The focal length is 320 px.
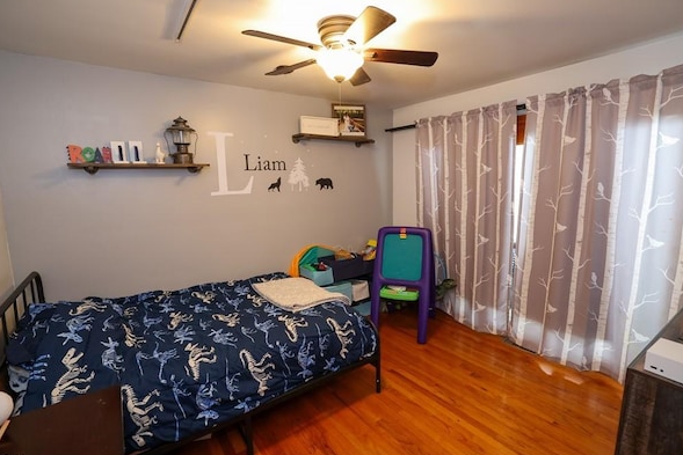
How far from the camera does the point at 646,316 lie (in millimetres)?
2121

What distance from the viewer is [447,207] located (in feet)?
10.8

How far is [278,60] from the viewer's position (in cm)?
231

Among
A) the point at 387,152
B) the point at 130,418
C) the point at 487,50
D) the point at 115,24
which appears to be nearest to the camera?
the point at 130,418

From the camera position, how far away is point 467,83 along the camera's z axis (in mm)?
2896

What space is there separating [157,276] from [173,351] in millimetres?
1169

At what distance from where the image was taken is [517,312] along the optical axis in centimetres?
282

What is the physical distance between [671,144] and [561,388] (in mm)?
1777

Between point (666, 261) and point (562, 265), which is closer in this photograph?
point (666, 261)

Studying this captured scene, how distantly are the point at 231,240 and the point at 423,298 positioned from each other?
1867 millimetres

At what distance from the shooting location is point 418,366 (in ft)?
8.50

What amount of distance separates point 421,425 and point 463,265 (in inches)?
66.8

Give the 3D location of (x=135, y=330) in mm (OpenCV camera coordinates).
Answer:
(-1264, 635, 1995)

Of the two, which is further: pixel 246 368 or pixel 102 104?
pixel 102 104

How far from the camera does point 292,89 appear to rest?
10.0ft

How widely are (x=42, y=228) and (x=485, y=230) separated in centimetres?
353

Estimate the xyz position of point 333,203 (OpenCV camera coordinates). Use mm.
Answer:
(-84, -274, 3599)

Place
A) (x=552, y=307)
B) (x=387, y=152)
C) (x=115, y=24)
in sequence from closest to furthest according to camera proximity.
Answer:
(x=115, y=24)
(x=552, y=307)
(x=387, y=152)

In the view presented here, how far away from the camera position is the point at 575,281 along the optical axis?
94.1 inches

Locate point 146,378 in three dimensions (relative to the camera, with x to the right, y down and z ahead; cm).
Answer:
(-93, 72, 155)

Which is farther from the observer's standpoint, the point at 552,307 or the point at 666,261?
the point at 552,307

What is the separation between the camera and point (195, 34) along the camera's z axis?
6.16 ft

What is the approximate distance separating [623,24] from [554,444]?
95.6 inches
